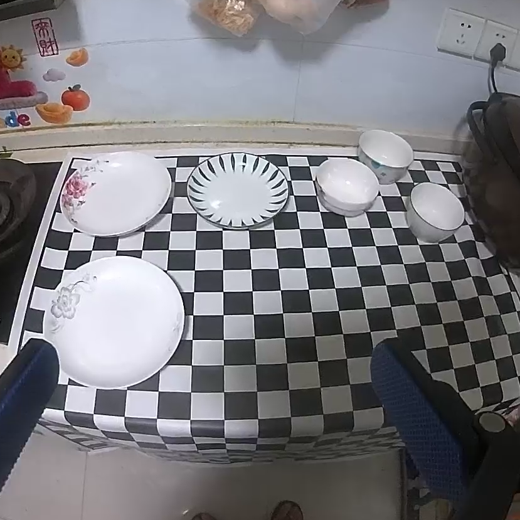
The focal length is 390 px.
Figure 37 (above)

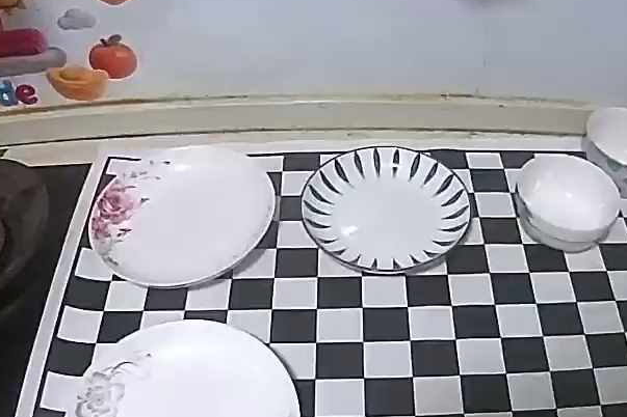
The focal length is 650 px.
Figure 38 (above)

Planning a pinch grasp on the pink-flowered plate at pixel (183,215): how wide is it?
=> Probably around 0.209 metres.
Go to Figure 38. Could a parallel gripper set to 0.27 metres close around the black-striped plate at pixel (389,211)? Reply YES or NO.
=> YES
